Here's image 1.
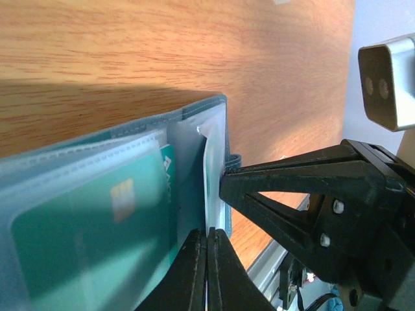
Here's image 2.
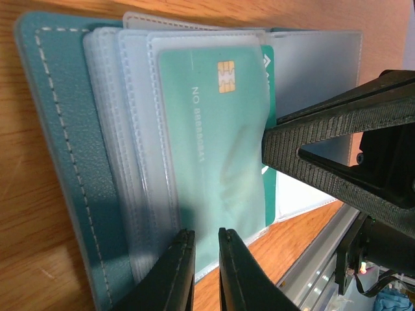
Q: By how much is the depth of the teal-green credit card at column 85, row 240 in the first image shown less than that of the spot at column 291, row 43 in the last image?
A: 0.032 metres.
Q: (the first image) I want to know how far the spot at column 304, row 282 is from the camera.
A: 0.370 metres.
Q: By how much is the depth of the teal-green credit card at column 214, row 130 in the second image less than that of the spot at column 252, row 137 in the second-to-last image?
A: 0.112 metres.
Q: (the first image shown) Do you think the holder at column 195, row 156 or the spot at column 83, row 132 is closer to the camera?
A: The spot at column 83, row 132.
